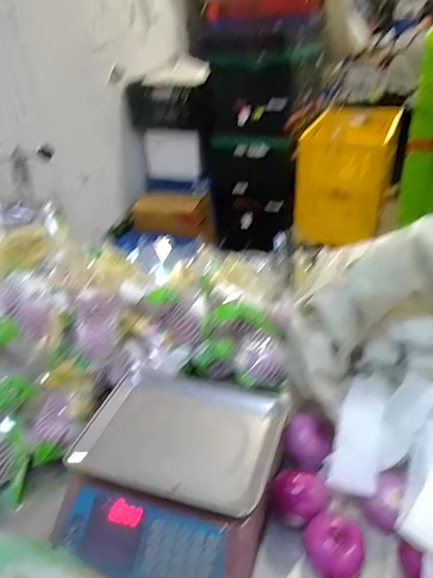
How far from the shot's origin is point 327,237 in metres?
2.493

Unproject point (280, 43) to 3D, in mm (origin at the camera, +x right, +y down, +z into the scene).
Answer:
(294, -1119, 2123)

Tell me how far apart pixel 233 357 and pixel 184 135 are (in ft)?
5.736

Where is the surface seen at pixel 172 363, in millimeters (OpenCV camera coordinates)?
(-100, 170, 997)

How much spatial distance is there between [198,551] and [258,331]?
51.4 cm

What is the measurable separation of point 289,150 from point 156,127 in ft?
2.407

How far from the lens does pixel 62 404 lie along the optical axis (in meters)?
0.891

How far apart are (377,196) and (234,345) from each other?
1.711 m

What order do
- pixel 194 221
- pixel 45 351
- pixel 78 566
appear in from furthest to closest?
pixel 194 221
pixel 45 351
pixel 78 566

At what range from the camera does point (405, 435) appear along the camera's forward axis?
0.689 metres

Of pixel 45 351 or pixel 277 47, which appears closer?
pixel 45 351

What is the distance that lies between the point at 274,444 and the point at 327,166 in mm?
1934

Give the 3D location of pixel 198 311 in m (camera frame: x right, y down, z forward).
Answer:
(-0.042, 0.054, 1.046)

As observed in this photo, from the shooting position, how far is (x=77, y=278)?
3.355 ft

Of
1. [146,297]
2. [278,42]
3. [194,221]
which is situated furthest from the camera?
[194,221]

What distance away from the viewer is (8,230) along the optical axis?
1019 millimetres

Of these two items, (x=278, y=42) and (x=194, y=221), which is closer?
(x=278, y=42)

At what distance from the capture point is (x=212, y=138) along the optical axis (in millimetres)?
2394

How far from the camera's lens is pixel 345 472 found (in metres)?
0.686

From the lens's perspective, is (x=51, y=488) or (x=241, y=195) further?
(x=241, y=195)

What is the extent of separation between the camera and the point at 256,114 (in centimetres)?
228.5

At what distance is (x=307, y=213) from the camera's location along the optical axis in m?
2.449

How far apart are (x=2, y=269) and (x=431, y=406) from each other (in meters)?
0.869
